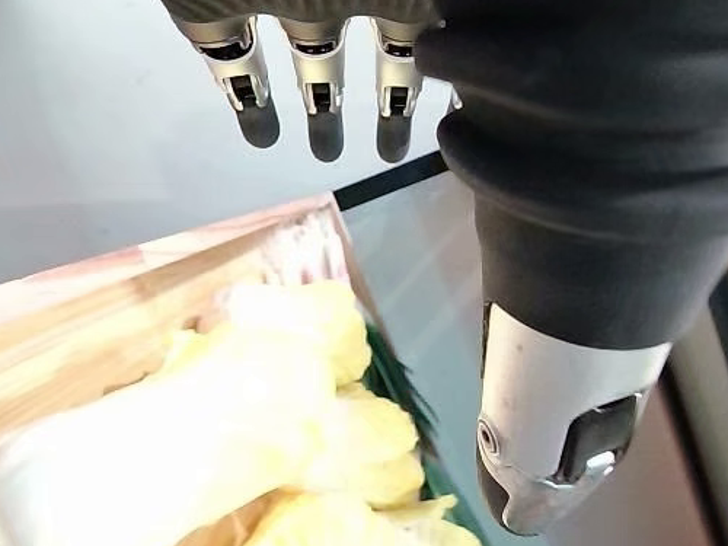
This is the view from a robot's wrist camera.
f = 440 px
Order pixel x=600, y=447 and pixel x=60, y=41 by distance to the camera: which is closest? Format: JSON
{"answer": "pixel x=600, y=447"}

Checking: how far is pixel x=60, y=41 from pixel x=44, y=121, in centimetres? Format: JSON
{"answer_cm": 9.7}

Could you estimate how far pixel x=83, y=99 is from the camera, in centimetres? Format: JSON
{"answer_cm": 53.5}

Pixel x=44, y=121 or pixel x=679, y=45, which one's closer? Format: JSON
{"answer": "pixel x=679, y=45"}

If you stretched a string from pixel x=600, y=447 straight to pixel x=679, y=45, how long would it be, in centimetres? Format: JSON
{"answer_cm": 7.0}

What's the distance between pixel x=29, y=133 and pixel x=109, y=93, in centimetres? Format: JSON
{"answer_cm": 10.8}

